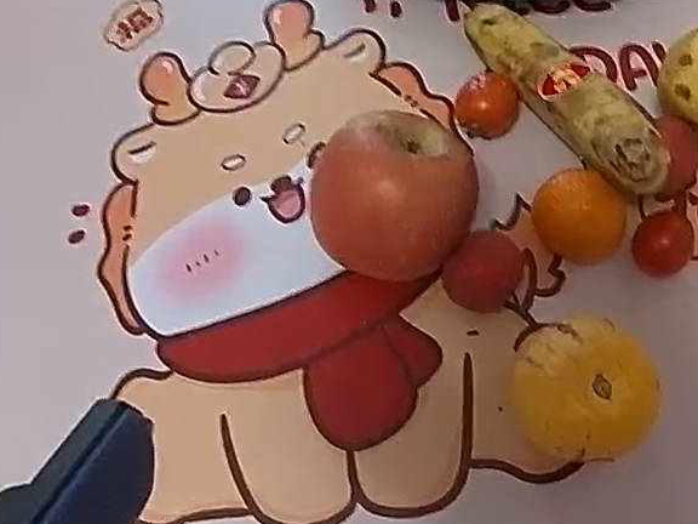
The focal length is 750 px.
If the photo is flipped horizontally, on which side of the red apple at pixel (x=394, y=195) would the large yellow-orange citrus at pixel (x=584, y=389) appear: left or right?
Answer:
left
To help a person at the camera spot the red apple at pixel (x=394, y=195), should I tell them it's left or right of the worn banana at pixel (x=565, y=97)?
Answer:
left
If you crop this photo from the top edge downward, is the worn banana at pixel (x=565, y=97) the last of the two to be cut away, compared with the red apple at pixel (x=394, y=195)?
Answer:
no
